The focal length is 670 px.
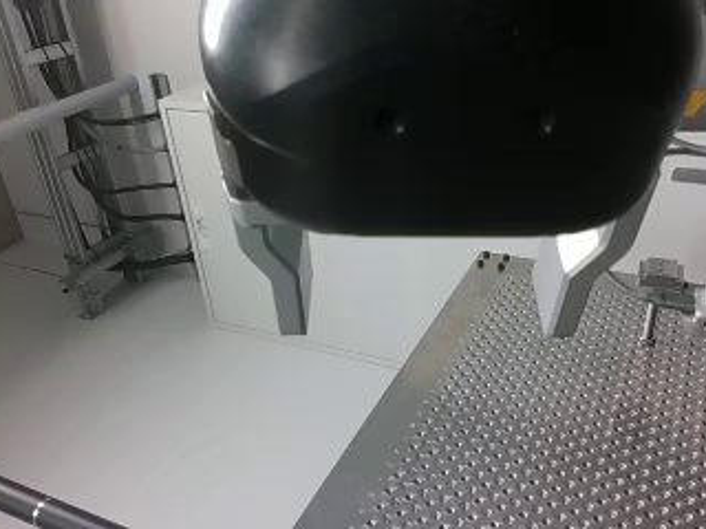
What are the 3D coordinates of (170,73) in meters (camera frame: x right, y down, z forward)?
(-0.543, -0.570, 2.051)

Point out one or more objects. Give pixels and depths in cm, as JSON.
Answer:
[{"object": "tabletop", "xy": [565, 439], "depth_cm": 65.4}]

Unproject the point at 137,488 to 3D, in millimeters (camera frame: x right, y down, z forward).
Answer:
(-497, 519, 1562)

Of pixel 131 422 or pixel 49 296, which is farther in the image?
pixel 49 296

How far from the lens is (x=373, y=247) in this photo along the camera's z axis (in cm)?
173.9

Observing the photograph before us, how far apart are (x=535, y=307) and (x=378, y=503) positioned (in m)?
0.377

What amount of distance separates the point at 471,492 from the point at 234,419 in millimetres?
1221

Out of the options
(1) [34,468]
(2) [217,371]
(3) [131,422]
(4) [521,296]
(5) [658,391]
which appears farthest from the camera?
(2) [217,371]

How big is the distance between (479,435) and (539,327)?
0.213 metres

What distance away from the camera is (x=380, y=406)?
0.719 m

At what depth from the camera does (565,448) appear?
64.4cm

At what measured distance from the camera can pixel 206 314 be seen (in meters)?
2.197

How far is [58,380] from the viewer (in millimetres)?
1949

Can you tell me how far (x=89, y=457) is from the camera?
1.661 metres

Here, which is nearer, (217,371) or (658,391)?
(658,391)

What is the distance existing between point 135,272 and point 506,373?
1.879 m

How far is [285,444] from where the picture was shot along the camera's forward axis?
1.649m

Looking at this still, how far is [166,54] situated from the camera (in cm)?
202.2
